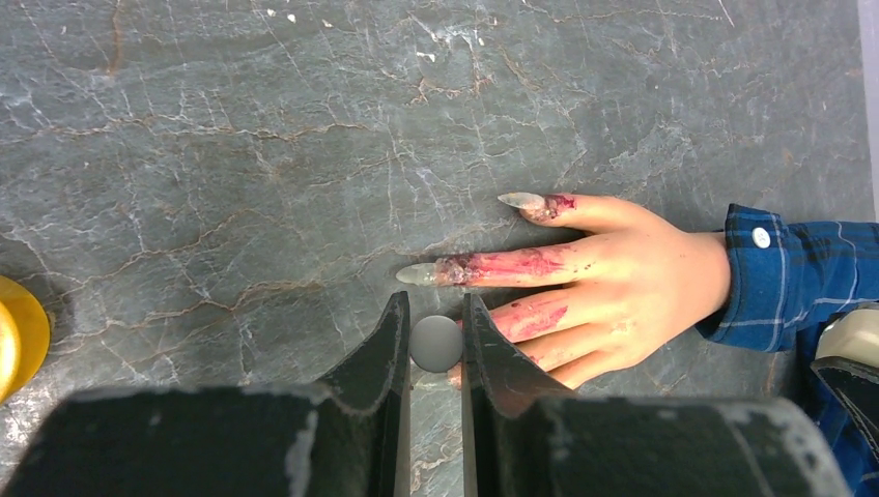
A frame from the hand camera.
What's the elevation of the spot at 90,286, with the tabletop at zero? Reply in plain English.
Measured up from the tabletop, the spot at 90,286 is at 0.0 cm.

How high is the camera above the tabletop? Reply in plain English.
The lens's height over the tabletop is 16.5 cm.

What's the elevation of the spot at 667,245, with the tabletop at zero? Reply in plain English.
Relative to the tabletop, the height of the spot at 667,245 is 3.7 cm.

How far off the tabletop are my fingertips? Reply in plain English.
To bring its tips level with the tabletop, the hand must descend 3.8 cm.

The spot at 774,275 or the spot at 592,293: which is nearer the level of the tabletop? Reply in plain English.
The one that's lower is the spot at 592,293.

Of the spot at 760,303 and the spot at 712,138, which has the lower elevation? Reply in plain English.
Of the spot at 760,303 and the spot at 712,138, the spot at 712,138 is lower.

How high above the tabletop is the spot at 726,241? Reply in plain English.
The spot at 726,241 is 4.4 cm above the tabletop.

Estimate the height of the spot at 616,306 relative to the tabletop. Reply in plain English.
Relative to the tabletop, the height of the spot at 616,306 is 3.5 cm.

